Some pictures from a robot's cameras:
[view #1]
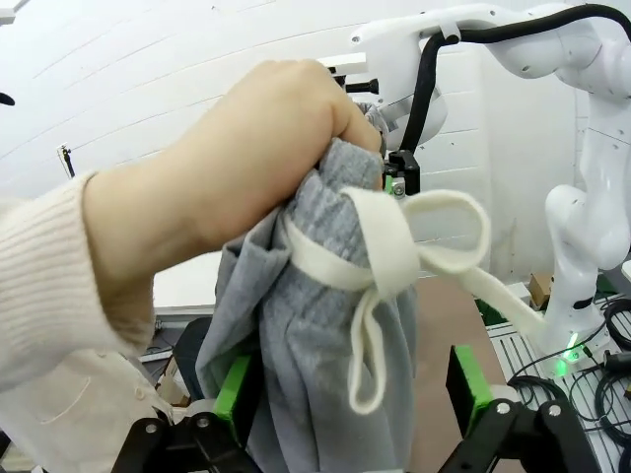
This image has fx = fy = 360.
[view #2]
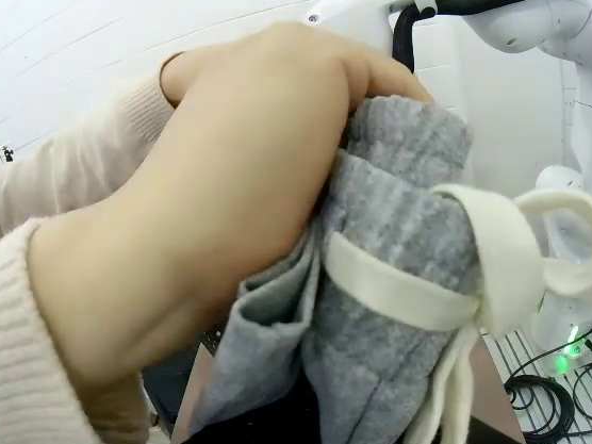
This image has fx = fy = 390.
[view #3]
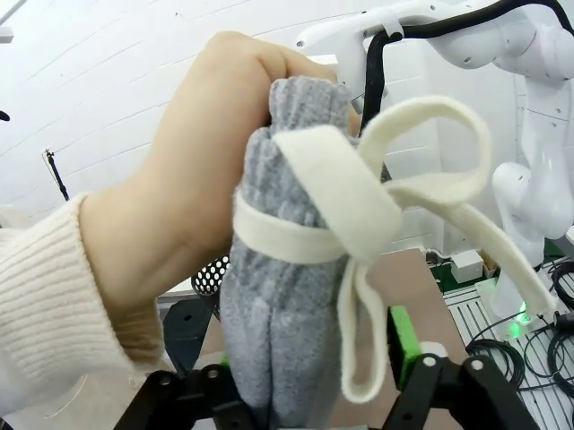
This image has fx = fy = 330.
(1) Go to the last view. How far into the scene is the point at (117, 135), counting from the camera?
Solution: 1.66 meters
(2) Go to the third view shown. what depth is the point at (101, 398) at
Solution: 0.46 meters
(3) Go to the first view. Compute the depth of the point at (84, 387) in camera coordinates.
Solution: 0.45 meters
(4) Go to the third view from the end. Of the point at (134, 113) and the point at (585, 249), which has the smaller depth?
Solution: the point at (585, 249)
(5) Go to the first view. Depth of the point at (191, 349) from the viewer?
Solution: 1.23 meters
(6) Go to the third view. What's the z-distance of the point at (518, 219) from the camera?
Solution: 0.59 meters
